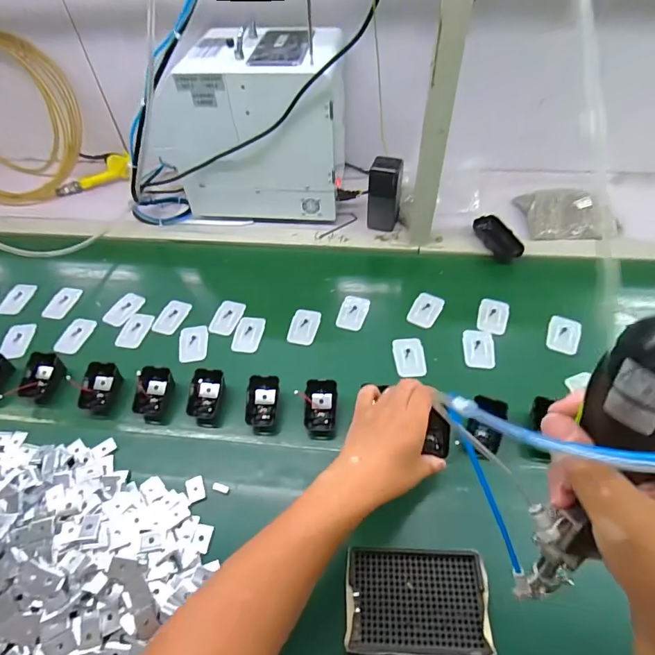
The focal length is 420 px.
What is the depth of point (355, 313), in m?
0.695
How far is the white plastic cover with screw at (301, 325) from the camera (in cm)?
68.5
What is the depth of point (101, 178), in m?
0.920
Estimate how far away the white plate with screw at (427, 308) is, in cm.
69.1
